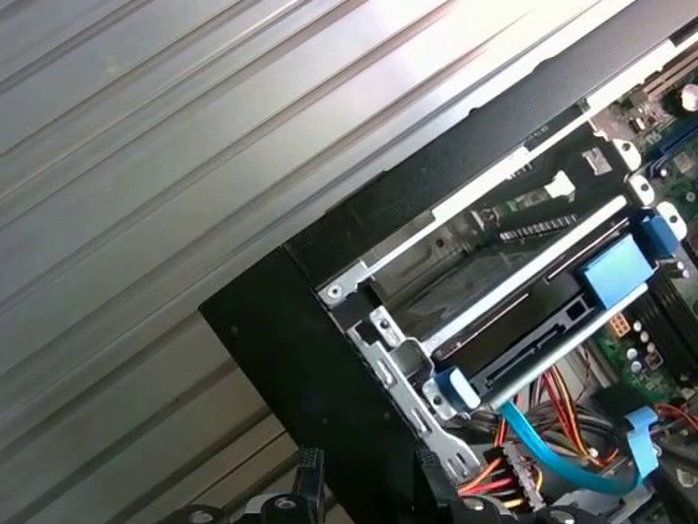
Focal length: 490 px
**What's the distance to pixel (696, 297) from the camera position?**
14.0 inches

**depth of pixel (30, 32)**
12.9 inches

**camera to pixel (81, 211) distance pls**
12.8 inches

